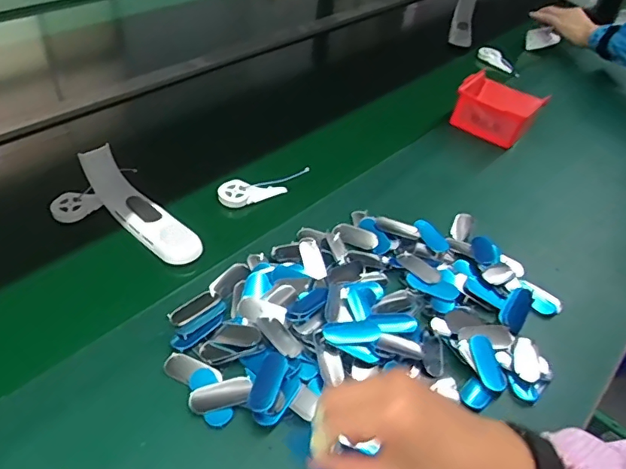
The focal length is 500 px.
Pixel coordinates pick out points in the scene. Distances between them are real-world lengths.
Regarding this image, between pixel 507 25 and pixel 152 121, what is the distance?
5.000ft

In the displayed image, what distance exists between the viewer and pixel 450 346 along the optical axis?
0.520 metres

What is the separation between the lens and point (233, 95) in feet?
6.603

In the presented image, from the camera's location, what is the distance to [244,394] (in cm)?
44.8

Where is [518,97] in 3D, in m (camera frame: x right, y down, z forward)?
(0.353, -0.236, 0.869)

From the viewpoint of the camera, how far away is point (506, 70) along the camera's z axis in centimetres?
104.4

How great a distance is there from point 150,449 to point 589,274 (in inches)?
21.35

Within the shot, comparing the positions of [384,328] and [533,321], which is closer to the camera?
[384,328]

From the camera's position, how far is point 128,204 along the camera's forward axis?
617 mm

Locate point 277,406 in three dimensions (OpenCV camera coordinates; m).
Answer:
(-0.032, 0.152, 0.436)

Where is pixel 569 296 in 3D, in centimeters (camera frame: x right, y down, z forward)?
(29.9, 7.2, 59.2)

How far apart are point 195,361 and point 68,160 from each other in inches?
65.08

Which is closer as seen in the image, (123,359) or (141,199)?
(123,359)

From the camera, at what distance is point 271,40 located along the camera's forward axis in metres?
1.215

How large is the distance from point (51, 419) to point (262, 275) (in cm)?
23.5

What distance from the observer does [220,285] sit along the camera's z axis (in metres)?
0.544

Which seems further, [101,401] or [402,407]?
[101,401]

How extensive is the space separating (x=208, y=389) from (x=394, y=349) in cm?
17.8

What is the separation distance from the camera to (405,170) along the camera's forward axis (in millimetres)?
757

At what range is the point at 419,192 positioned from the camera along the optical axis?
2.451 ft

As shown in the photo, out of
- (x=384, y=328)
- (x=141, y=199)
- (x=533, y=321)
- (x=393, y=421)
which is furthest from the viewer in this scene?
(x=141, y=199)

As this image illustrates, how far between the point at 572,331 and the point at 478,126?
0.378 m

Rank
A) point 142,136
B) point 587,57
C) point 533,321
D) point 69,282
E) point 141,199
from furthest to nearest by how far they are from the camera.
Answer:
1. point 142,136
2. point 587,57
3. point 69,282
4. point 141,199
5. point 533,321
